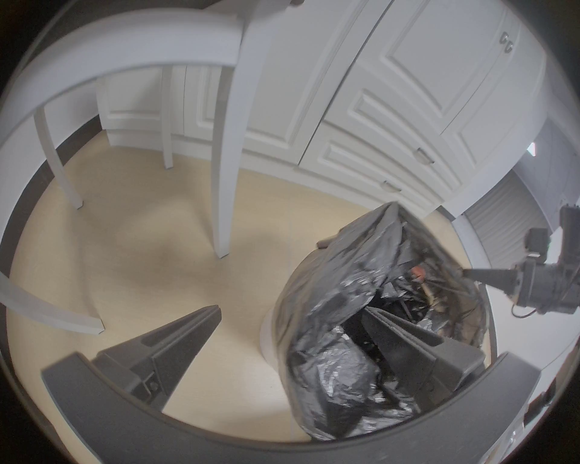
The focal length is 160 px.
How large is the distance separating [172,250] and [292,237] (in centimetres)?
31.7

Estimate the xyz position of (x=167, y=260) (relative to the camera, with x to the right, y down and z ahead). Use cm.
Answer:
(-27.3, 6.1, 29.1)

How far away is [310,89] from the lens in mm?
315

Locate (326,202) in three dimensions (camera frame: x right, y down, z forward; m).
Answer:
(0.147, -0.121, 0.611)

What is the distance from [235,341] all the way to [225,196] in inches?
10.74

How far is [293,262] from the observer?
412mm

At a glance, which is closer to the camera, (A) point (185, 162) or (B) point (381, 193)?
(A) point (185, 162)

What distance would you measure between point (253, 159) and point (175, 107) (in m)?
0.307

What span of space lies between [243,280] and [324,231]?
0.304 meters

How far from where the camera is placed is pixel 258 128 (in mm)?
410

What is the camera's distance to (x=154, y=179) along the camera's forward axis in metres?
0.379

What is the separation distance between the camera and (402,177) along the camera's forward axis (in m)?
0.530

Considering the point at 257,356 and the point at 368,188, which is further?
the point at 368,188

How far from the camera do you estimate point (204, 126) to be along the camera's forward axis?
387mm

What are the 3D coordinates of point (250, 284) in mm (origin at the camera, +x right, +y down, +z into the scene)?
(-90, 116, 339)

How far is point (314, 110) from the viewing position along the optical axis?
36.4cm

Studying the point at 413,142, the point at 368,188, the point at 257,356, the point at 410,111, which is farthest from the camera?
the point at 368,188

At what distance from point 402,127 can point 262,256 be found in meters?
0.571

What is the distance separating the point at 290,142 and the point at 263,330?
51.2 cm

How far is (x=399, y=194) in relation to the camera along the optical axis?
612 mm

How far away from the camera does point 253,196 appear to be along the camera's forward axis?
48.8 centimetres

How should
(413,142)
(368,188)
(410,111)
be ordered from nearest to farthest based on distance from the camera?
(410,111) → (413,142) → (368,188)

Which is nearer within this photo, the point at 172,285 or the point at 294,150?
the point at 172,285
